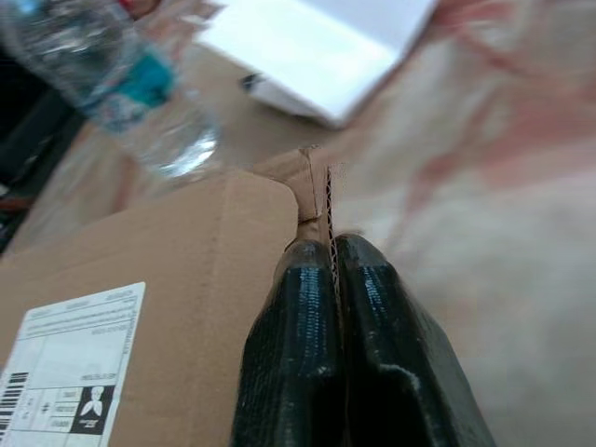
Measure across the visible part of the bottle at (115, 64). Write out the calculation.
Physical span ≈ 5.0 cm
Edges: (79, 108), (140, 36)
Span in pixels = √((140 - 79)² + (108 - 36)²) = 94 px
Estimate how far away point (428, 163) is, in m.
0.146
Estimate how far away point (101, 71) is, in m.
0.184
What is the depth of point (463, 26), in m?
0.183
